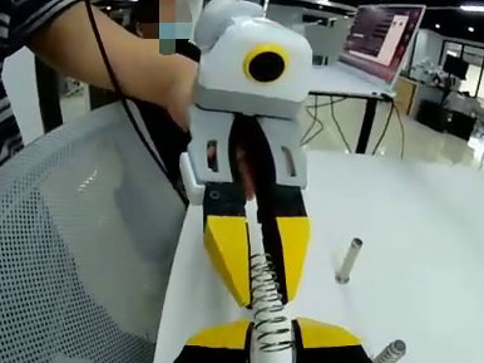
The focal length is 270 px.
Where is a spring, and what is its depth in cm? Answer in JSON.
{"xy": [271, 322], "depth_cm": 11.9}
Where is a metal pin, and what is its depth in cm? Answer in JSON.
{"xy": [344, 275], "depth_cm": 27.6}
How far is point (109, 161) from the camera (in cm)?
24.4
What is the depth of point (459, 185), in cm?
52.6
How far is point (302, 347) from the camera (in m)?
0.082
